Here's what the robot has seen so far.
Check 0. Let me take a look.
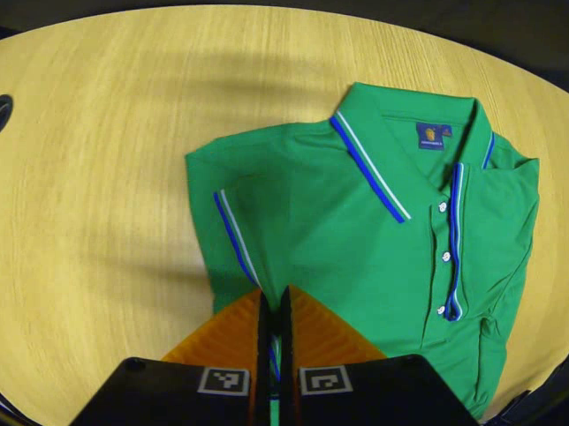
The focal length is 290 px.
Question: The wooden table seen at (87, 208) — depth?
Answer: I'd say 6.7 inches.

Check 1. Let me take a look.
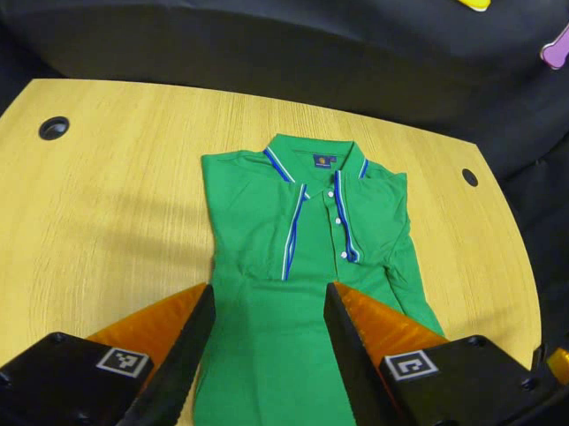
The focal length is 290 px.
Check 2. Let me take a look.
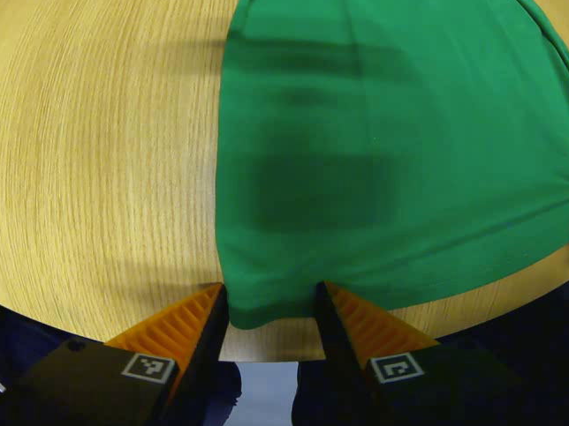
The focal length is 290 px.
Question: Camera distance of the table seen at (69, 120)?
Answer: Somewhere near 4.6 inches.

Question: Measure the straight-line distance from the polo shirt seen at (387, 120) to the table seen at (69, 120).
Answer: About 6.8 inches.

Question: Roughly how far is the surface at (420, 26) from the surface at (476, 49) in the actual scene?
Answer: Roughly 1.8 inches.

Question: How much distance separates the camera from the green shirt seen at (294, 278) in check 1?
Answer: Looks like 12.1 inches.

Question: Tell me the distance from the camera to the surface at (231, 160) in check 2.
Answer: Close to 4.9 inches.

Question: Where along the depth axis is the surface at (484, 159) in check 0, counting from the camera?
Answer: Its depth is about 8.0 inches.

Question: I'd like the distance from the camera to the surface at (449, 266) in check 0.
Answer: Roughly 7.4 inches from the viewpoint.

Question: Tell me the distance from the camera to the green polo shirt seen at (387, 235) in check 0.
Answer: It's roughly 7.4 inches from the lens.

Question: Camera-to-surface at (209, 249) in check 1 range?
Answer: Depth: 12.0 inches.

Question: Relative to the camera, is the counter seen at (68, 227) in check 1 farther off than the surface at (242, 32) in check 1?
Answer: No

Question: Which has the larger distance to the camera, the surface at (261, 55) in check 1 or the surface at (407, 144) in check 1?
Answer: Farther: the surface at (407, 144) in check 1

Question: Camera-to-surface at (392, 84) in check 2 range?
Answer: Maybe 4.9 inches.

